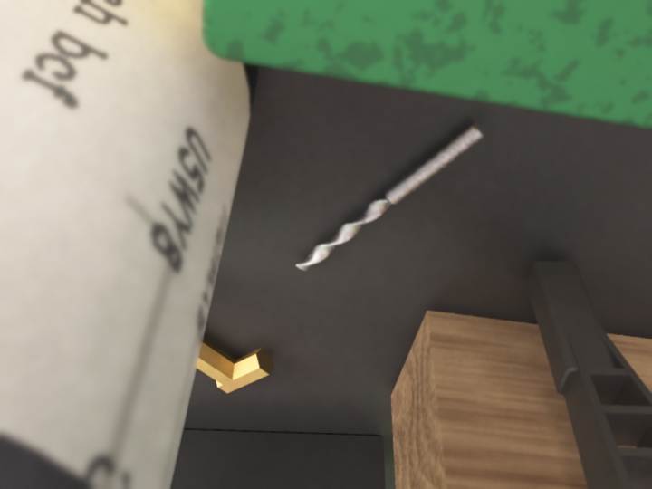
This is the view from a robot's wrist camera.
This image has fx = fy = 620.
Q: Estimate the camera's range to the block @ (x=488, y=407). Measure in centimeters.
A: Roughly 14.9 centimeters
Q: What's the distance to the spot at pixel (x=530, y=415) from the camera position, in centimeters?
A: Roughly 14.9 centimeters
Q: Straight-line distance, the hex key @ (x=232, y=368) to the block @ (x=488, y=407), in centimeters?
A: Roughly 7.6 centimeters
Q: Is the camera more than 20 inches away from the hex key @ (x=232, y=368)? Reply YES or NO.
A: NO
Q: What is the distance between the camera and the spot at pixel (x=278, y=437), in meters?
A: Roughly 0.214 meters
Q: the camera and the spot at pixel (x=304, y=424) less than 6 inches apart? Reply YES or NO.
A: NO
